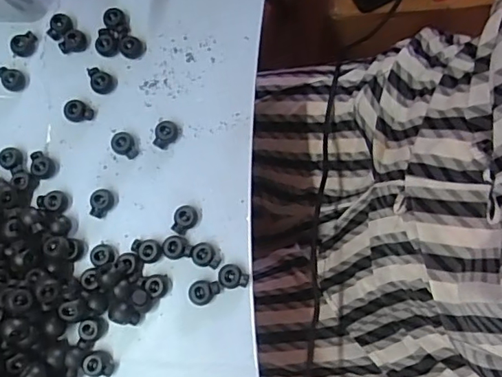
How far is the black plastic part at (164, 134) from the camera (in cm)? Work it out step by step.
Opposite edges: (164, 120), (164, 149)
Real size ≈ 2.2 cm
Size in pixels = 149 - 120 = 29 px
Focal length ≈ 510 px
Distance = focal length · real size / size in pixels = 510 · 2.2 / 29 = 38.7 cm
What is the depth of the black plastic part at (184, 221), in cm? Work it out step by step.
Opposite edges: (183, 205), (183, 235)
Real size ≈ 2.3 cm
Size in pixels = 235 - 205 = 30 px
Distance = focal length · real size / size in pixels = 510 · 2.3 / 30 = 39.1 cm
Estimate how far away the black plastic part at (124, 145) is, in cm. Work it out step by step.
Opposite edges: (110, 145), (136, 145)
Real size ≈ 2.0 cm
Size in pixels = 136 - 110 = 26 px
Distance = focal length · real size / size in pixels = 510 · 2.0 / 26 = 39.2 cm
